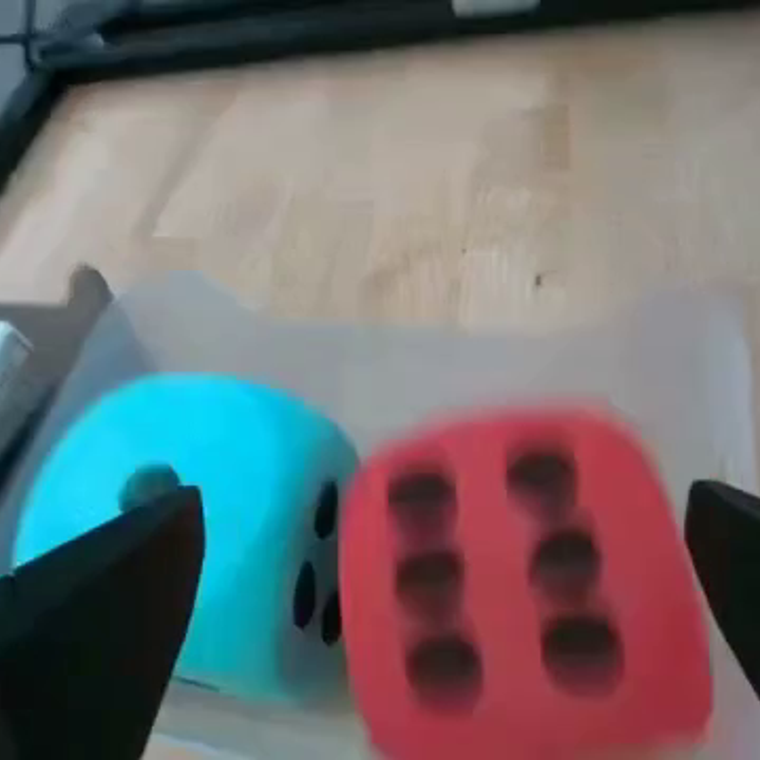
A mislabeled point sits on the cyan die at pixel <248, 444> although it was supposed to mark the red die at pixel <528, 651>. Is the mistake an offset to the left or right? -> Left
If the red die at pixel <528, 651> and the cyan die at pixel <248, 444> were packed in a box in reverse order from how the photo shows them, which side would the cyan die at pixel <248, 444> be on, left or right? -> Right
Going from the top of the image toward the bottom, which do you get to later: the red die at pixel <528, 651> or the cyan die at pixel <248, 444>? -> The red die
